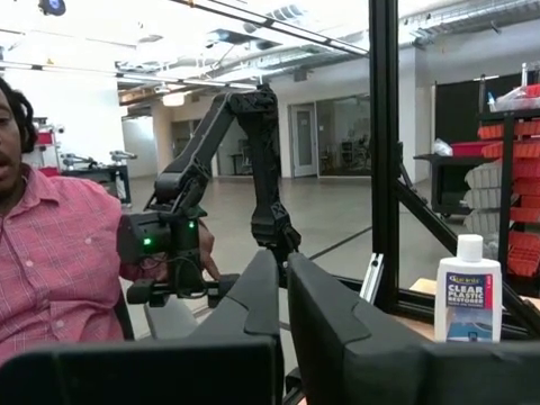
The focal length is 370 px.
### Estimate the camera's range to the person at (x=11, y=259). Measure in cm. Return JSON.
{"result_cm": 49.2}

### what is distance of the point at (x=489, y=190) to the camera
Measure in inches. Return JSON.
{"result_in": 91.5}

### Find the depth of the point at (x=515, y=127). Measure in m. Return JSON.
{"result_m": 2.142}

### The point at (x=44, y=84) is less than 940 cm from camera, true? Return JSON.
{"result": true}

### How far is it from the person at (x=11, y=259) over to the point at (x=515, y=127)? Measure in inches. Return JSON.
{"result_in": 97.4}

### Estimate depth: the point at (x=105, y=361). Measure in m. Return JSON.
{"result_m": 0.034}

